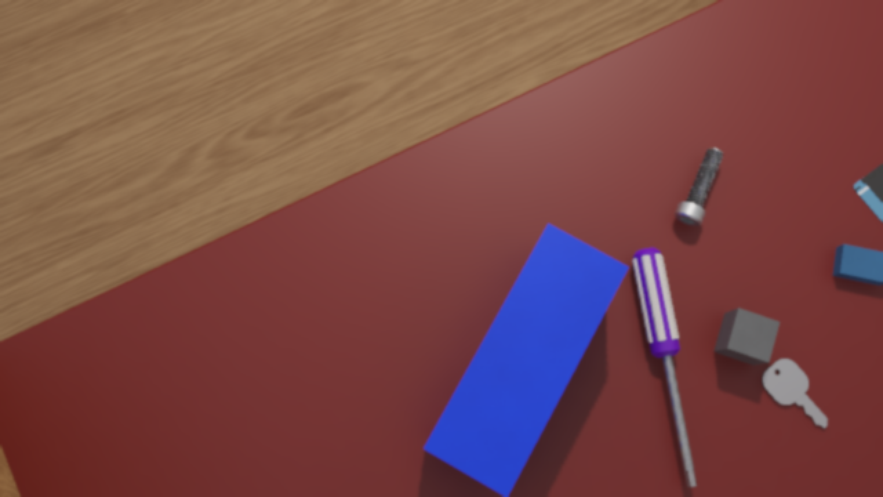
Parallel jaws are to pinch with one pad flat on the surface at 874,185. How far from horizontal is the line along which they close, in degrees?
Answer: 90 deg
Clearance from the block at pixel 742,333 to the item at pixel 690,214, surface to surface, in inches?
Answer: 2.4 in
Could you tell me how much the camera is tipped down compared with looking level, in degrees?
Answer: 78 deg
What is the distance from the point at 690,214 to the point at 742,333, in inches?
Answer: 3.3 in
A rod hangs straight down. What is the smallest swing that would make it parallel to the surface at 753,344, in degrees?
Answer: 90 deg
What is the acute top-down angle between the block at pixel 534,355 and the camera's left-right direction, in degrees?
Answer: 61 deg
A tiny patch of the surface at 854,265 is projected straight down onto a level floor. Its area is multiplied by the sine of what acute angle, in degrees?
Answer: 90 deg
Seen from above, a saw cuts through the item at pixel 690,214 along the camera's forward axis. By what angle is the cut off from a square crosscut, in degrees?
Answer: 65 deg
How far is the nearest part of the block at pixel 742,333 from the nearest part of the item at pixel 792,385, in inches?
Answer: 0.3 in
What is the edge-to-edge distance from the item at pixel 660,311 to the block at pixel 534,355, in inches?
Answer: 0.7 in
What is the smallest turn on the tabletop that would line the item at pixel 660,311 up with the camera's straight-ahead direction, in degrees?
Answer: 9 deg
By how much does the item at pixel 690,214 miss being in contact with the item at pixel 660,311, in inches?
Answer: 1.1 in
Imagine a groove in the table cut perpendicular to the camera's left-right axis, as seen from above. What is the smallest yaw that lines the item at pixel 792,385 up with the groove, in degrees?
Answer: 40 deg
